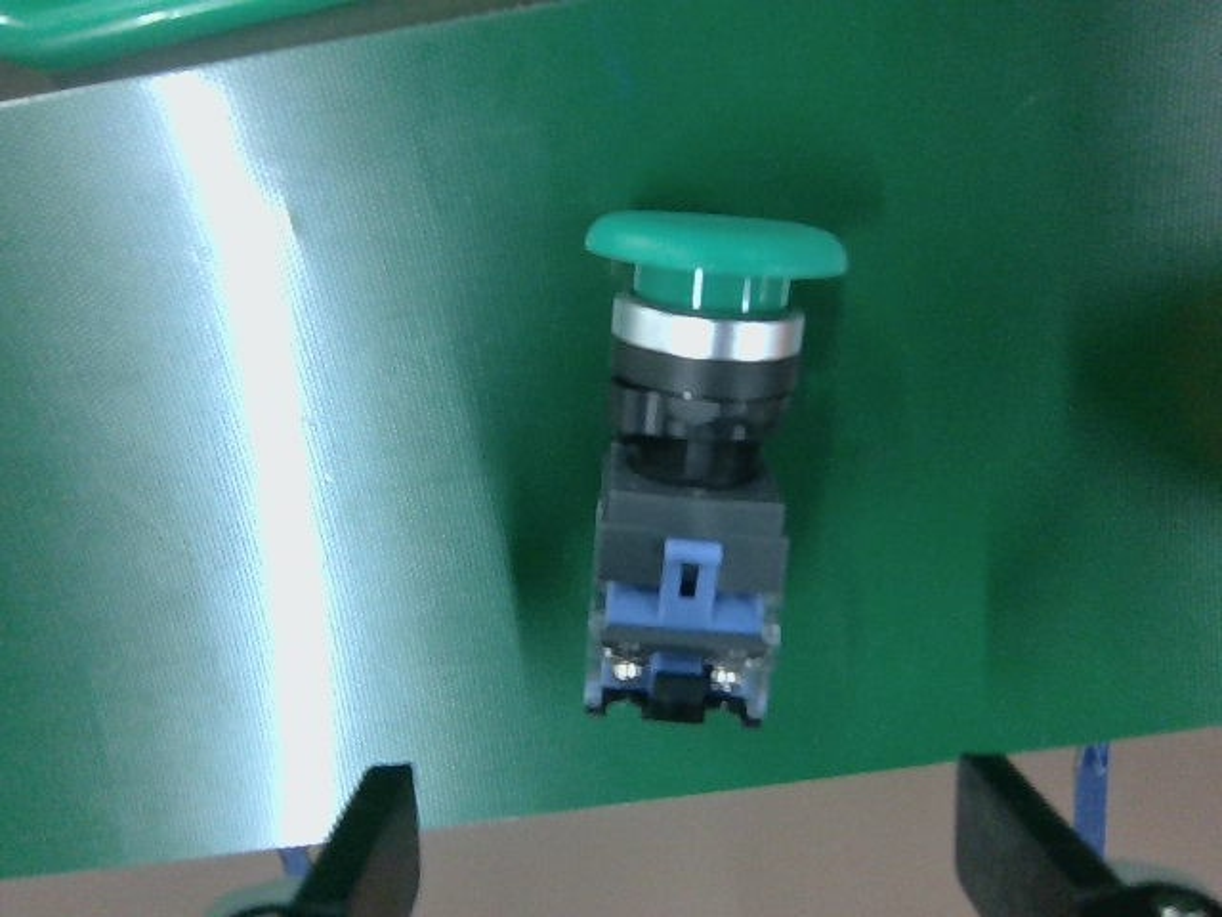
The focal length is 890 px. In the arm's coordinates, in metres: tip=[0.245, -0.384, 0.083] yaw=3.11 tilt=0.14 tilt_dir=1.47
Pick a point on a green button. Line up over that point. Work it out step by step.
Green button: at (701, 262)
Spot straight below the gripper: (674, 720)
Offset right in the picture ≈ 0.003 m
Offset up in the picture ≈ 0.091 m
Picture right, in the arm's axes = (cos(yaw), sin(yaw)) = (cos(3.11), sin(3.11)) = (-1.000, 0.032)
Picture up, in the arm's axes = (-sin(yaw), cos(yaw)) = (-0.032, -1.000)
Move = offset right × picture right + offset up × picture up = 0.003 × (-1.000, 0.032) + 0.091 × (-0.032, -1.000) = (-0.006, -0.091) m
Goal = tip + move = (0.245, -0.384) + (-0.006, -0.091) = (0.239, -0.475) m
Distance to move = √((-0.006)² + (-0.091)²) = 0.091 m
Lined up before moving (within 0.02 m)? 0.091 ≥ 0.02, so no
